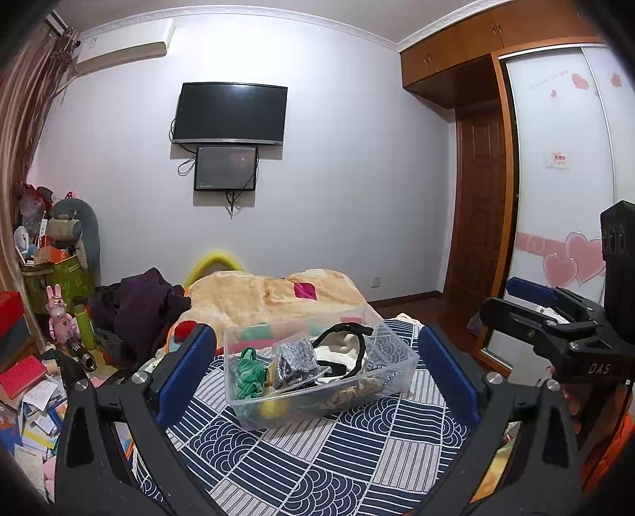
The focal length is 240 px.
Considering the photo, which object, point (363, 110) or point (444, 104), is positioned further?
point (444, 104)

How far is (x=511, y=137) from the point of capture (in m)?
0.929

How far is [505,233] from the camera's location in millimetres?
1093

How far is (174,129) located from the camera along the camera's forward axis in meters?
1.192

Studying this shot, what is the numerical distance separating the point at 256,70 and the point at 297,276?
4.884 feet

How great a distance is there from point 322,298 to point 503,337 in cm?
119.6

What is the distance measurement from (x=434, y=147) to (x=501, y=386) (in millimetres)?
2491

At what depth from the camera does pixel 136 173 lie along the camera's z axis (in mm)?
1208

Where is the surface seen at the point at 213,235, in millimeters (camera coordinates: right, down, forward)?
(-698, -143, 1516)

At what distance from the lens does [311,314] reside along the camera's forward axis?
2.530 feet

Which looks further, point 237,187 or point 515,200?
point 237,187

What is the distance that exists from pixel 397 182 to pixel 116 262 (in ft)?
7.518

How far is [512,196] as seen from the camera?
1.020m

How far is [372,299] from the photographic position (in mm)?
2131

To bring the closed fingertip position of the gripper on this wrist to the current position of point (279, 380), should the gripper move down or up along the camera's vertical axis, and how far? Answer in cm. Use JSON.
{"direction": "down", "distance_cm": 10.7}

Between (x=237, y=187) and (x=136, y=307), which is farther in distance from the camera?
(x=237, y=187)

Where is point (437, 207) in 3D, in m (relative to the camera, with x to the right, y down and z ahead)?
(1.169, -0.490, 2.177)

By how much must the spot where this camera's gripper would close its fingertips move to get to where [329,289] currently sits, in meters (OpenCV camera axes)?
(0.044, 0.095, 0.835)

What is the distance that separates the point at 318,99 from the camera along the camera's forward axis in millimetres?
1539

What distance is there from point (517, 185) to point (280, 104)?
1571 millimetres

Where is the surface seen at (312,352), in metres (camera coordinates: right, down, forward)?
(-0.009, 0.125, 0.303)

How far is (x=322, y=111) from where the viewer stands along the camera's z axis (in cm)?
157.1

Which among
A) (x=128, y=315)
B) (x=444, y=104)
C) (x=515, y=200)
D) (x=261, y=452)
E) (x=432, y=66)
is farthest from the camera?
(x=444, y=104)

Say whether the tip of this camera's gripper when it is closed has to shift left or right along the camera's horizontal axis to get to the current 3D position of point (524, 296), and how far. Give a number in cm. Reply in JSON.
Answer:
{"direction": "right", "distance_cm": 20.1}

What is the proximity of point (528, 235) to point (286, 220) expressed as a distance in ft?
5.137

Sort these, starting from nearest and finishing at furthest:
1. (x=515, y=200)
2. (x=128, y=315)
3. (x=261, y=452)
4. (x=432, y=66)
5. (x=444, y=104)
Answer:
(x=261, y=452) < (x=128, y=315) < (x=515, y=200) < (x=432, y=66) < (x=444, y=104)

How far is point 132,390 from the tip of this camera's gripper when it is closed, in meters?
0.099
